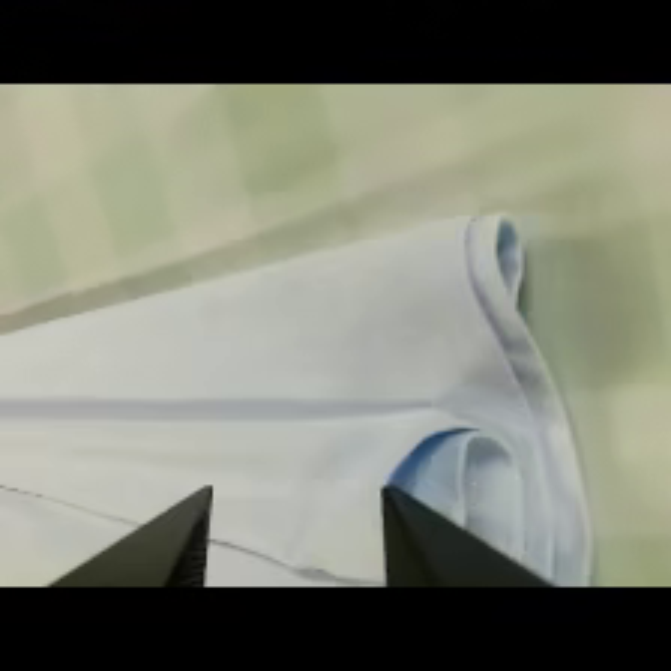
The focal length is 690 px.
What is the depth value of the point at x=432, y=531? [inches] 6.4 in
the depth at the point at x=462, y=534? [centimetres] 16.0 cm
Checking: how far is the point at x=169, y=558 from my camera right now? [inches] 5.8 in
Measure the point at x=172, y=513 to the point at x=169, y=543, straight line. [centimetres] 2.1 cm
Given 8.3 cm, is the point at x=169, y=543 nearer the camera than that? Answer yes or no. No
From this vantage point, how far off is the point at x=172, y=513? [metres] 0.172 m
